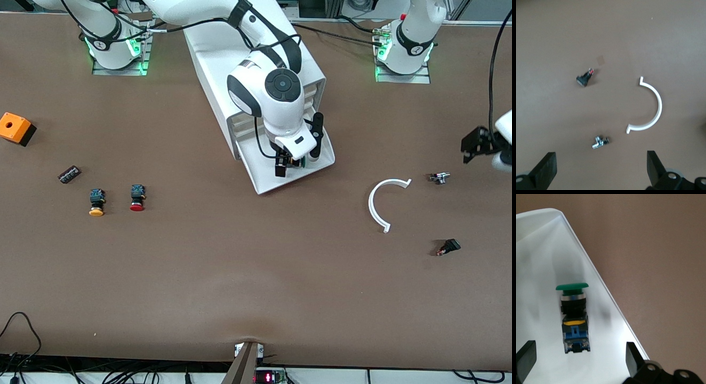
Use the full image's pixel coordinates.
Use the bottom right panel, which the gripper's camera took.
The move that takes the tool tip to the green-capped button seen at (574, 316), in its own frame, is 0.01 m left, 0.03 m up and 0.02 m forward.
